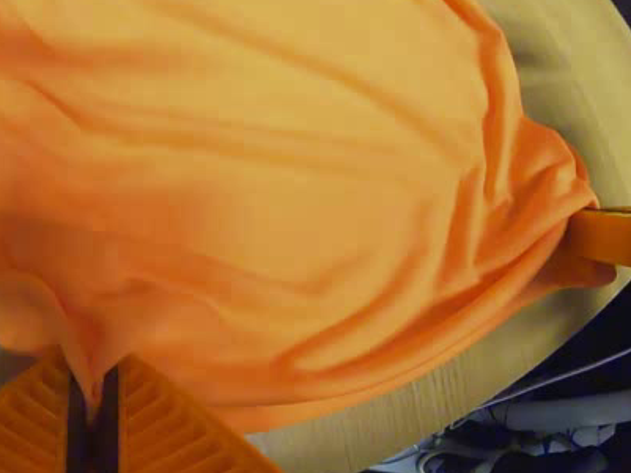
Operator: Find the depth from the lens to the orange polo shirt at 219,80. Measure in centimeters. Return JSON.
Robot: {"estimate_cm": 20.5}
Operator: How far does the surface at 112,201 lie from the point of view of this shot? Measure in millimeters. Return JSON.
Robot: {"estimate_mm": 170}
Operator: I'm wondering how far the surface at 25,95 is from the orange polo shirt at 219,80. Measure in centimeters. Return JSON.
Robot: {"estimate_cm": 8.3}
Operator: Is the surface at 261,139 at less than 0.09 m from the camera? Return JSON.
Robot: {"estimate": false}
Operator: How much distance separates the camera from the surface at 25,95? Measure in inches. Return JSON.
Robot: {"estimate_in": 6.4}
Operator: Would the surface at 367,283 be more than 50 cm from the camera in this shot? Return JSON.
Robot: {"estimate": false}
